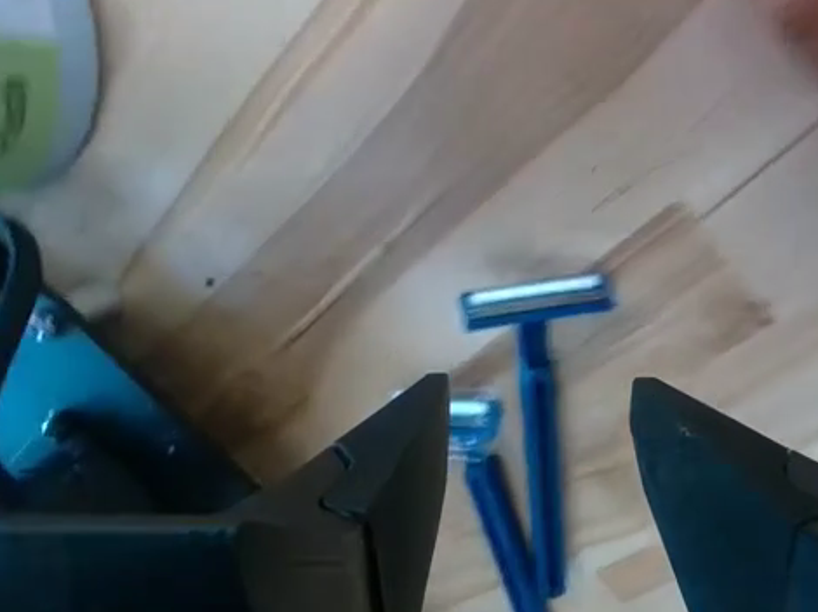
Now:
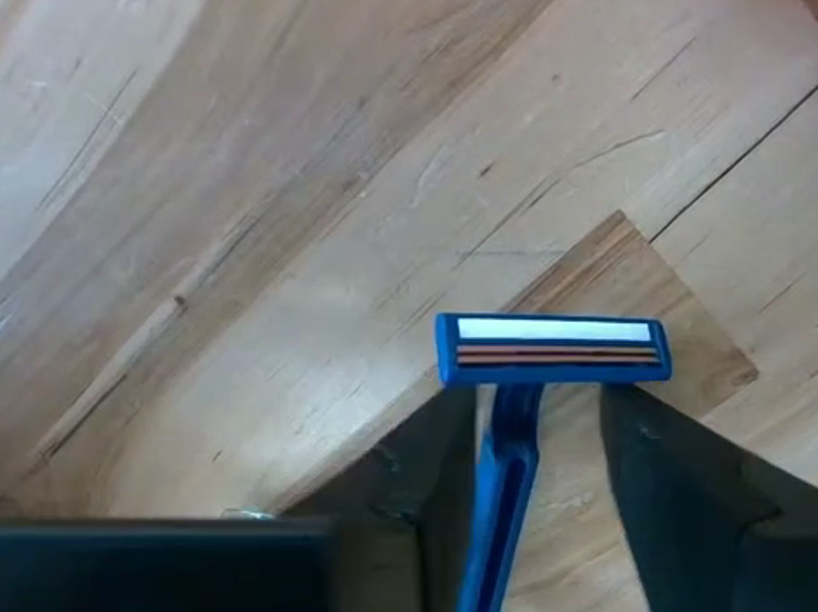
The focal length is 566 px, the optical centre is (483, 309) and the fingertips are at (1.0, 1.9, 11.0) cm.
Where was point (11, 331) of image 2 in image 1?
[280, 259]
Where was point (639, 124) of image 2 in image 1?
[694, 144]
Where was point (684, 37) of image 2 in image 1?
[723, 92]
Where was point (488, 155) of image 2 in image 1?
[592, 162]
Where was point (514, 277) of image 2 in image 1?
[603, 242]
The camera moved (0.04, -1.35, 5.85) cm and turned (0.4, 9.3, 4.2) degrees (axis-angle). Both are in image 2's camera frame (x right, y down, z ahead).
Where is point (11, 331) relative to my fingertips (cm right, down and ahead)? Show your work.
Same point in image 1: (280, 259)
Lens distortion: small
Corrected for the turn = (280, 259) rotated by (-0.4, -9.3, -4.2) degrees = (166, 279)
Disparity in x = 166 − 11 = 155 px
Pixels from centre = 166 − 483 = -317 px
Depth = (focal length × move right − pixels from centre × move ahead) ÷ disparity = (566 × 0.04 − (-317) × 5.85) ÷ 155 = (22.64 − (-1854.45)) ÷ 155 = 1877.09 ÷ 155 = 12.1 cm
Right of the camera ≈ -10.3 cm
Down from the camera ≈ 0.5 cm
Offset = (right, down, depth) − fingertips = (-10.3, 0.5, 12.1) − (1.0, 1.9, 11.0) = (-11.3, -1.4, 1.1) cm
Between the fingers? no
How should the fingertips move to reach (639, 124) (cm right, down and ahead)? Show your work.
Same point in image 1: (694, 144)
Lens distortion: small
Corrected for the turn = (694, 144) rotated by (-0.4, -9.3, -4.2) degrees = (583, 144)
Disparity in x = 583 − 639 = -56 px
Pixels from centre = 583 − 483 = 100 px
Depth = (focal length × move right − pixels from centre × move ahead) ÷ disparity = (566 × 0.04 − 100 × 5.85) ÷ (-56) = (22.64 − 585) ÷ (-56) = -562.36 ÷ (-56) = 10.0 cm
Right of the camera = (x − centre x) × depth ÷ focal length = (639 − 483) × 10.0 ÷ 566 = 2.8 cm
Down from the camera = (y − centre y) × depth ÷ focal length = (124 − 309) × 10.0 ÷ 566 = -3.3 cm
Offset = (right, down, depth) − fingertips = (2.8, -3.3, 10.0) − (1.0, 1.9, 11.0) = (1.8, -5.2, -1.0) cm
Between the fingers? no
